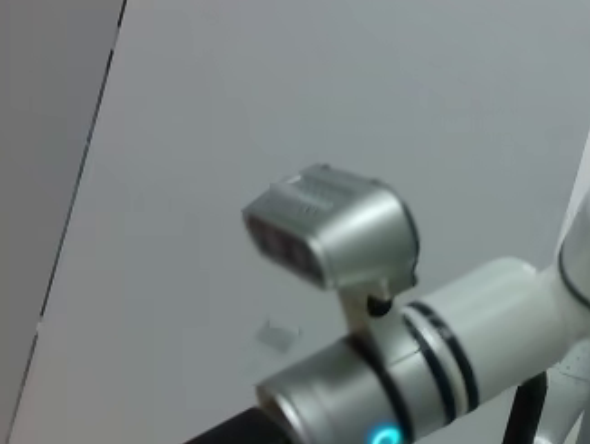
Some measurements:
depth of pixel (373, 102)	90.0 centimetres
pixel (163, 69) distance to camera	93.2 centimetres
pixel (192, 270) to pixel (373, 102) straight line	20.2 centimetres
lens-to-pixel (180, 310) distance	91.2 centimetres
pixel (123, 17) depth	94.1 centimetres
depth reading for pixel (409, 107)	89.4 centimetres
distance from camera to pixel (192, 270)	91.3 centimetres
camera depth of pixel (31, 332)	92.1 centimetres
